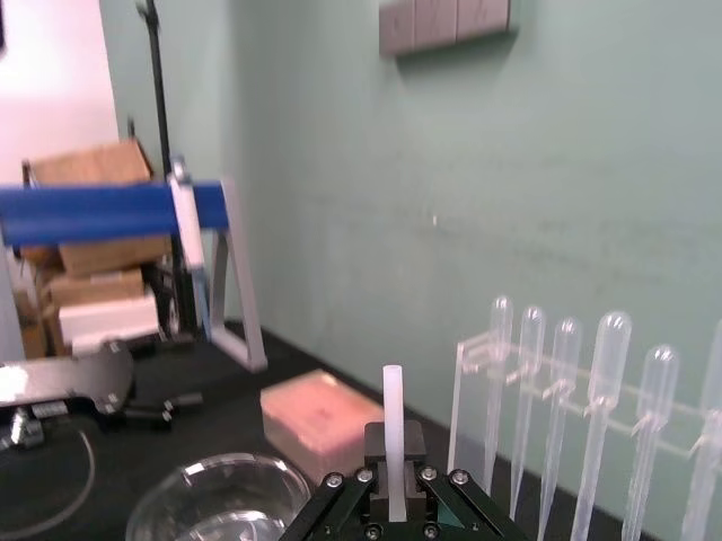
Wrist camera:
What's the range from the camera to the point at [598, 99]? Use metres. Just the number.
0.578
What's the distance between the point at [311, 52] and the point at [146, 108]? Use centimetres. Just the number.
126.6
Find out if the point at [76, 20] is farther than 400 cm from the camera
No
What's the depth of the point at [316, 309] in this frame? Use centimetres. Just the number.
117.5
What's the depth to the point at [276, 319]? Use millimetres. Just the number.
1348
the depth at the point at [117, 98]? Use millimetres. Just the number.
2178
